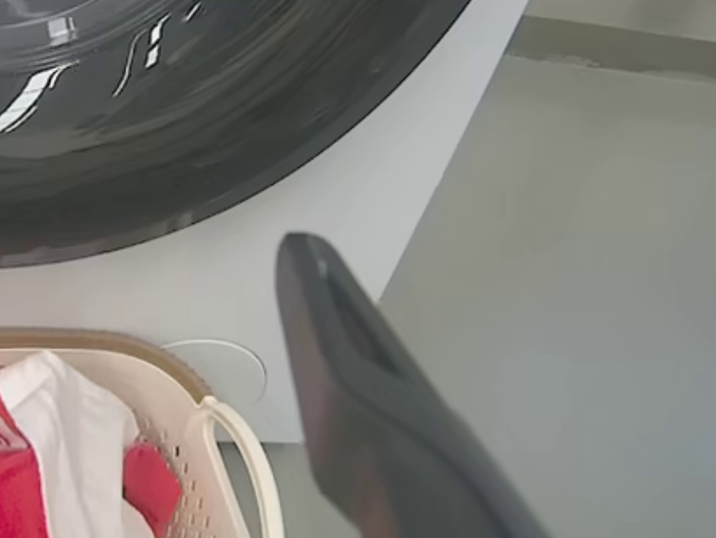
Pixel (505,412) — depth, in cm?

78.1 centimeters

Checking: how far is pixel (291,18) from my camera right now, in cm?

36.9 centimeters

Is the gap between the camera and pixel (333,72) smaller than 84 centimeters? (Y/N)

Y

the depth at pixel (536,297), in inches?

36.1 inches

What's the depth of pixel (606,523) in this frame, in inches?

29.0 inches

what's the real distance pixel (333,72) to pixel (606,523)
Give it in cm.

47.5 centimeters

